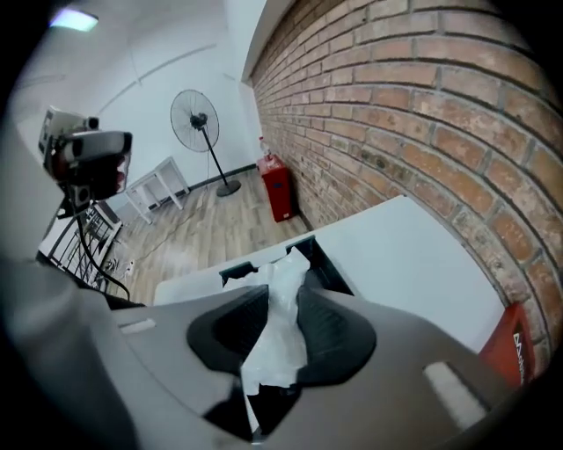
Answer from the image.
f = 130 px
Query: How far does the camera sit from the spot at pixel column 283, row 180? Answer in a sentence.
Result: It's roughly 1.030 m from the lens.
Query: How far does the camera sit from the spot at pixel column 266, row 174? Answer in a sentence.
Result: It's roughly 0.969 m from the lens.
Query: How far does the camera sit from the spot at pixel column 332, row 111? Answer in a sentence.
Result: It's roughly 0.392 m from the lens.
Query: How far does the camera sit from the spot at pixel column 267, row 172? Answer in a sentence.
Result: It's roughly 0.962 m from the lens.
